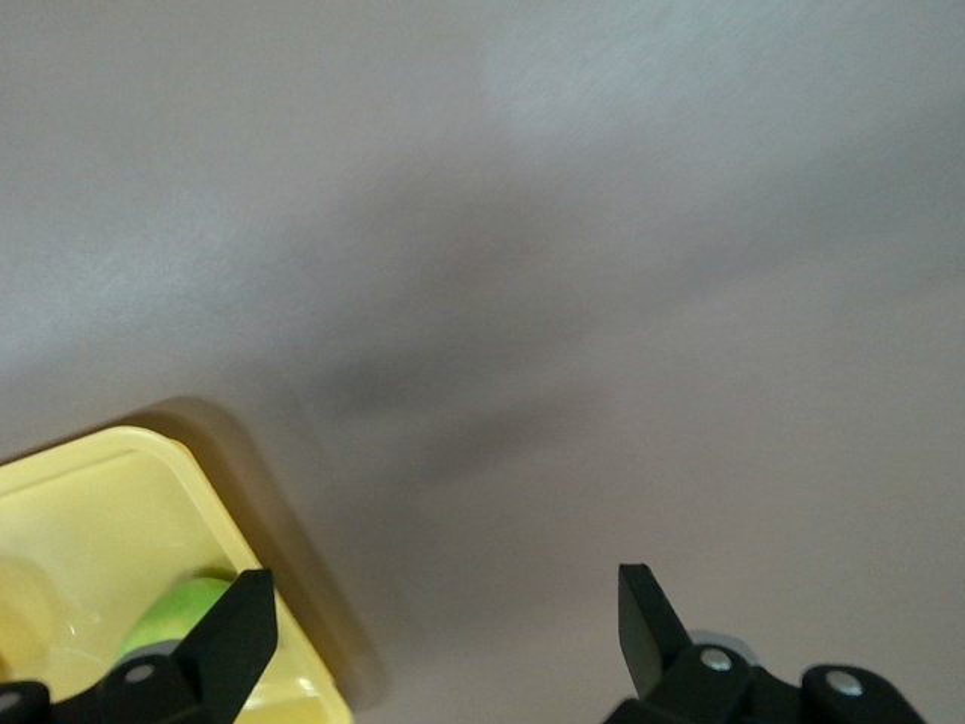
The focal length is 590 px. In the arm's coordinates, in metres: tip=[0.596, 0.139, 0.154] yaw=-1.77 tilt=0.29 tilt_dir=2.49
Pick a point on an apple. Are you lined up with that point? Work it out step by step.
Apple: at (174, 619)
Going straight down, the gripper lands at: (499, 370)
Gap right in the picture ~ -0.186 m
Gap up in the picture ~ -0.143 m
Picture right, in the arm's axes = (cos(yaw), sin(yaw)) = (cos(-1.77), sin(-1.77)) = (-0.198, -0.980)
Picture up, in the arm's axes = (-sin(yaw), cos(yaw)) = (0.980, -0.198)
Move = gap right * picture right + gap up * picture up = -0.186 * (-0.198, -0.980) + (-0.143) * (0.980, -0.198) = (-0.103, 0.211) m
Target = tip + move = (0.596, 0.139) + (-0.103, 0.211) = (0.493, 0.350) m
Distance to move = sqrt((-0.103)**2 + 0.211**2) = 0.235 m
Lined up (within 0.02 m)? 0.235 >= 0.02, so no
